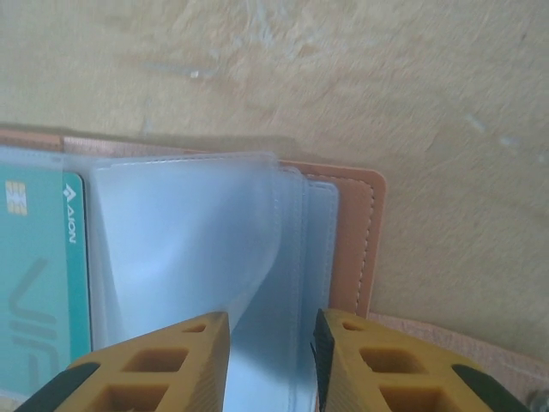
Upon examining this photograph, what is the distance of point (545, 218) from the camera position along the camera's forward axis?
83mm

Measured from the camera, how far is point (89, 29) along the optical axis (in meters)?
0.104

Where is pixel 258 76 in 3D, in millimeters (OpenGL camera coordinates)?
(-4, 35, -94)

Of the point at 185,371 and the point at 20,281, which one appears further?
the point at 20,281

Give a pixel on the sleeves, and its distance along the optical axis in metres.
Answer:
(271, 330), 0.103 metres

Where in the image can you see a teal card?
(34, 283)

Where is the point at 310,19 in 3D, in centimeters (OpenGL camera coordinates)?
(1.0, 4.8, -8.8)

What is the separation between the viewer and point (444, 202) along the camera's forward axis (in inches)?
3.44

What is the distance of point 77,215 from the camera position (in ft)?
0.360

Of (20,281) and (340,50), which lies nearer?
(340,50)

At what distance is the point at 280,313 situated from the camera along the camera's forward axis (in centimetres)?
10.1

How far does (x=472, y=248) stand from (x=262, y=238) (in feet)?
0.183

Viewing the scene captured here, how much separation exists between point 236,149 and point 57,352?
102 millimetres

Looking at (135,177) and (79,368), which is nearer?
(79,368)

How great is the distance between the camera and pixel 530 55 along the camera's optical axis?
78 mm

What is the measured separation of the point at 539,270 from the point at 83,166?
0.441ft

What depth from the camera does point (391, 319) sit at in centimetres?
9.6

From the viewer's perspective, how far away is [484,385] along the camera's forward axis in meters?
0.057

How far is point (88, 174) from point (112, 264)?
1.19 inches
